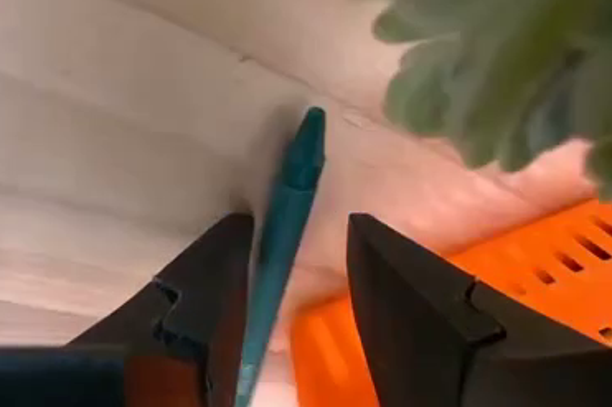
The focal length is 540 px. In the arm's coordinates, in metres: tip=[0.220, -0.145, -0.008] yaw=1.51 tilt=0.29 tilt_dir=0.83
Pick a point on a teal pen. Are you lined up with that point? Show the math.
Teal pen: at (281, 238)
Spot straight below the gripper: (303, 231)
Offset right in the picture ≈ -0.005 m
Offset up in the picture ≈ 0.002 m
Picture right, in the arm's axes = (cos(yaw), sin(yaw)) = (cos(1.51), sin(1.51)) = (0.061, 0.998)
Picture up, in the arm's axes = (-sin(yaw), cos(yaw)) = (-0.998, 0.061)
Move = offset right * picture right + offset up * picture up = -0.005 * (0.061, 0.998) + 0.002 * (-0.998, 0.061) = (-0.002, -0.005) m
Target = tip + move = (0.220, -0.145) + (-0.002, -0.005) = (0.218, -0.150) m
Distance to move = sqrt((-0.002)^2 + (-0.005)^2) = 0.005 m
Lined up (within 0.02 m)? 0.005 < 0.02, so yes
